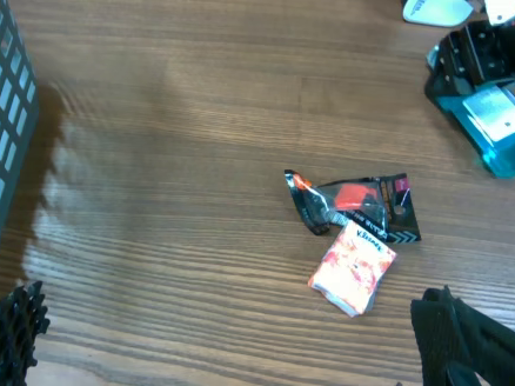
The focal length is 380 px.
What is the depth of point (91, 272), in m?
0.36
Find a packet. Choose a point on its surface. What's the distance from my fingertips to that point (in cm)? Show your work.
Where the fingertips would meet: pixel (224, 310), depth ≈ 9.5 cm
Packet: pixel (369, 201), depth ≈ 38.3 cm
Forward = object depth - fingertip depth = 38.3 - 9.5 = 28.8 cm
Right of the fingertips ≈ 14.3 cm
Down from the fingertips ≈ -0.8 cm
Distance = √(forward² + right² + down²) = √(28.8² + 14.3² + (-0.8)²) = 32.2 cm
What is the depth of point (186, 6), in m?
0.50
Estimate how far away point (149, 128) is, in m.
0.42
